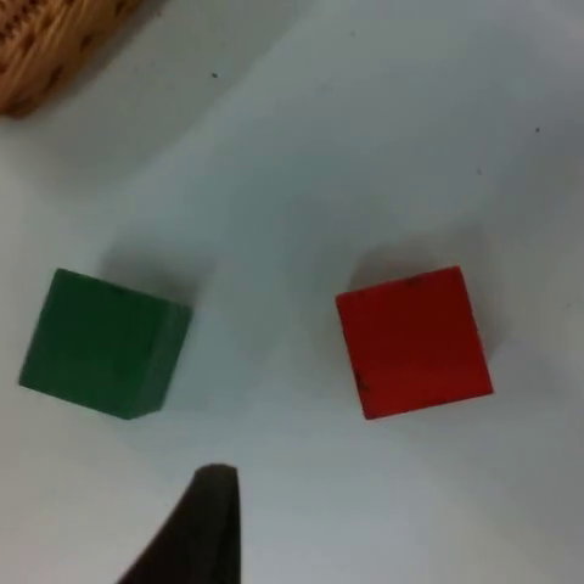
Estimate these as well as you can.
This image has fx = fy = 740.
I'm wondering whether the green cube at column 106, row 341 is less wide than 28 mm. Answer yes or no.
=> no
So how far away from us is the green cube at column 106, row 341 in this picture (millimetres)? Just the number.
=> 293
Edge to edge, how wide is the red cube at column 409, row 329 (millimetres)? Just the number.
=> 47
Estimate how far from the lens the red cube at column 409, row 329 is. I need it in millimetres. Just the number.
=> 278
